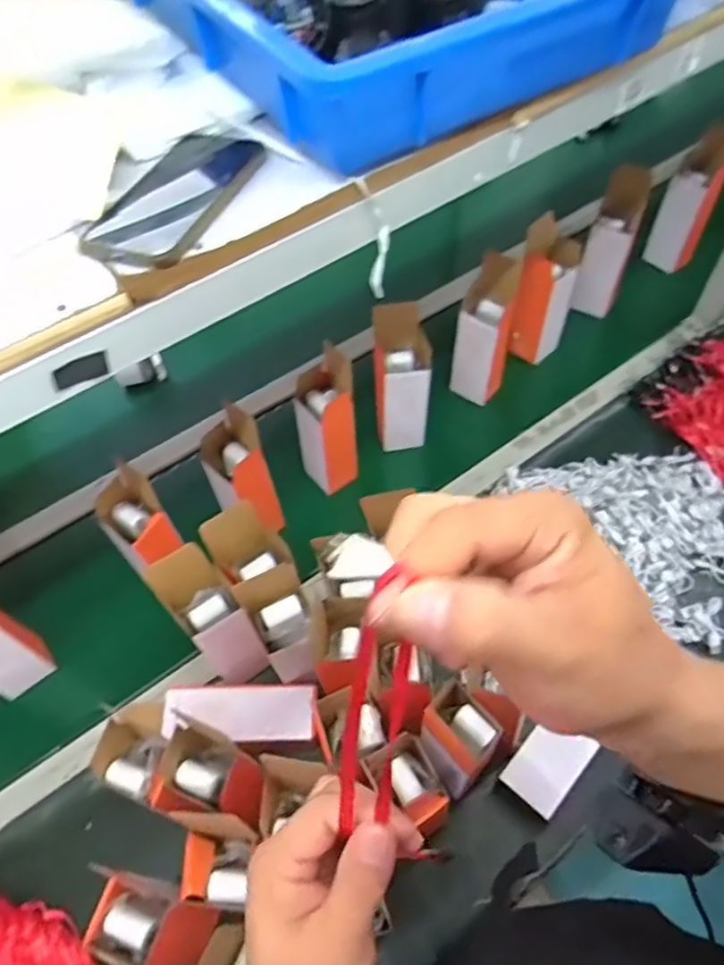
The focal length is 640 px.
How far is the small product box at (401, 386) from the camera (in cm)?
94.3
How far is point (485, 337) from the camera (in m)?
0.94
